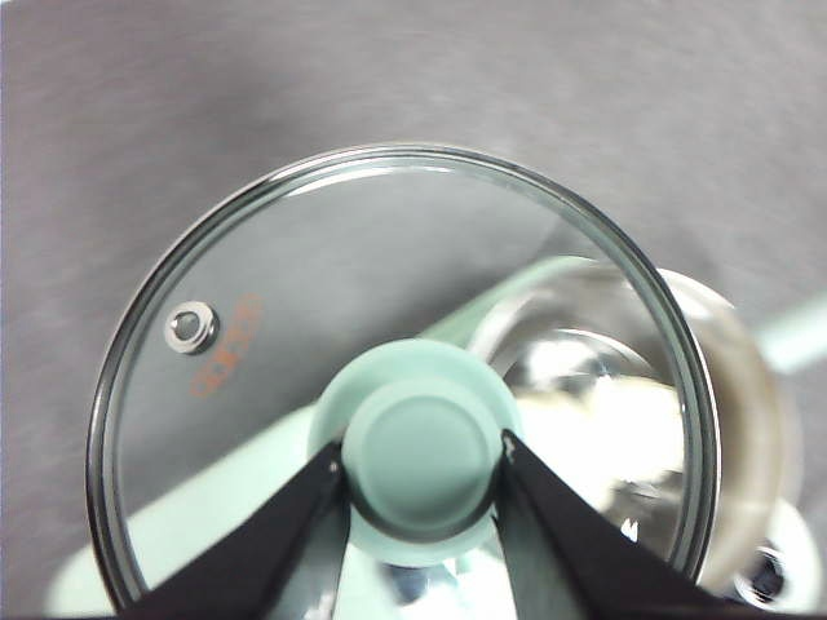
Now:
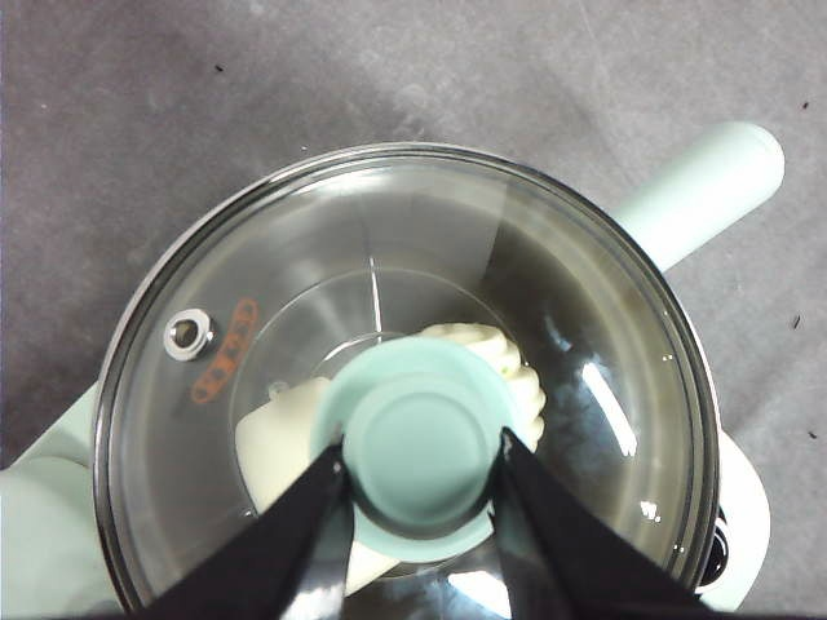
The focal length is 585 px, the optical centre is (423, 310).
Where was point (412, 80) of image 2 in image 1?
hidden
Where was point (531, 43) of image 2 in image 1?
[677, 209]
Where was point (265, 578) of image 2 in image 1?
on the gripper
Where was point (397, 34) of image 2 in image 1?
[586, 184]
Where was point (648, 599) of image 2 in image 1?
on the gripper
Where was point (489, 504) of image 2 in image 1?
moved
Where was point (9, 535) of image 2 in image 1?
hidden
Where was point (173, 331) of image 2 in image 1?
moved
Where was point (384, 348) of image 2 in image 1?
moved
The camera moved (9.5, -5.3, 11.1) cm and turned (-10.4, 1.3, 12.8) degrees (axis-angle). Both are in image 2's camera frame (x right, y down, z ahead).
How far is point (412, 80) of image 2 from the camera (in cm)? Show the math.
In image 1: hidden, so can't triangulate
Estimated depth ≈ 31.5 cm
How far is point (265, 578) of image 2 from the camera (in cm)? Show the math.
In image 1: it moves with the camera, so can't triangulate
Estimated depth ≈ 7.4 cm
